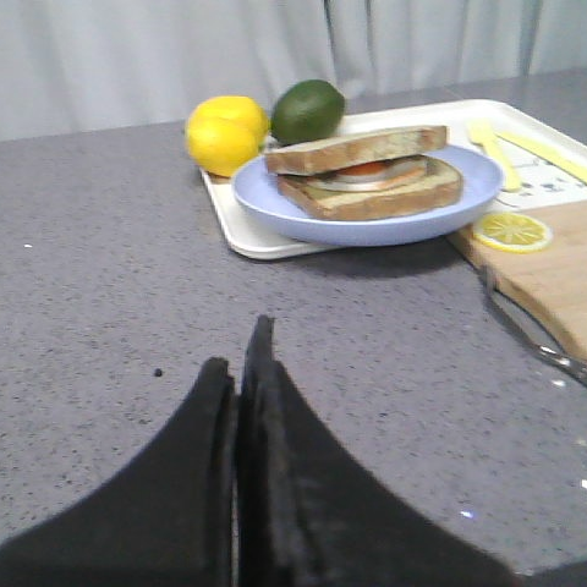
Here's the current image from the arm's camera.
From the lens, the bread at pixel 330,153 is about 0.457 m away.
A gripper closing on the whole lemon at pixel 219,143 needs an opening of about 0.069 m.
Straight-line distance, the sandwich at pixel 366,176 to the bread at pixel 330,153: 0.045 m.
